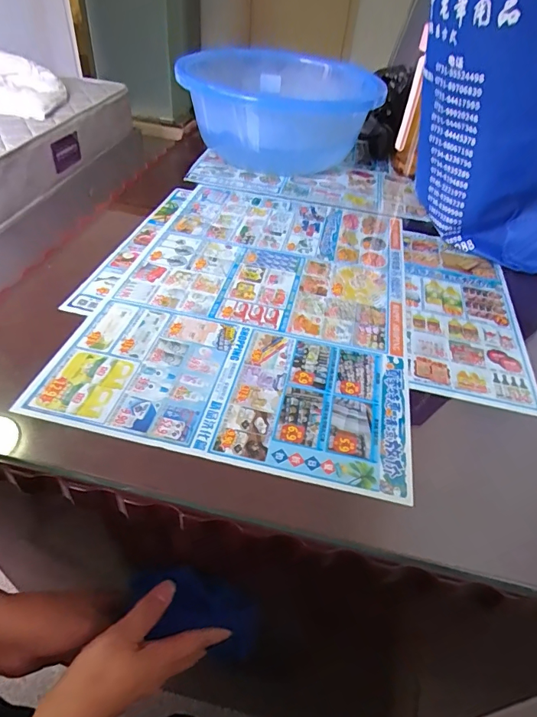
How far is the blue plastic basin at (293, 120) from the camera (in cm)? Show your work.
Opposite edges: (175, 63), (384, 104)
Real size ≈ 36.0 cm
Apparent size = √((384 - 175)² + (104 - 63)²) = 213 px
Focal length ≈ 440 px
Depth = focal length × real size / apparent size = 440 × 36.0 / 213 = 74.4 cm
